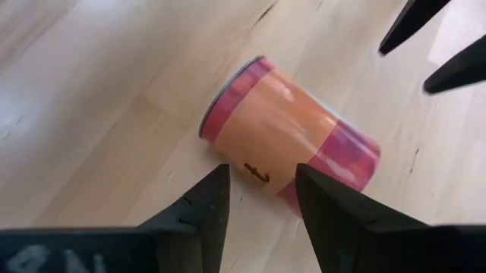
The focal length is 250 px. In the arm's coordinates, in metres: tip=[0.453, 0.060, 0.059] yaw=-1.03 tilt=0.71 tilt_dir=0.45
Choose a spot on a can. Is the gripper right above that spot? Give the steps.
Can: pixel (292, 140)
Spot straight below the gripper: (250, 196)
Gap right in the image: about 0.015 m
Gap up in the image: about 0.020 m
Image right, in the arm's axes = (cos(yaw), sin(yaw)) = (cos(-1.03), sin(-1.03)) = (0.515, -0.857)
Image up, in the arm's axes = (-sin(yaw), cos(yaw)) = (0.857, 0.515)
Move = gap right * image right + gap up * image up = 0.015 * (0.515, -0.857) + 0.020 * (0.857, 0.515) = (0.025, -0.003) m
Target = tip + move = (0.453, 0.060) + (0.025, -0.003) = (0.478, 0.057) m
Length of the move = sqrt(0.025^2 + (-0.003)^2) = 0.025 m
Lined up (within 0.02 m)? 0.025 >= 0.02, so no
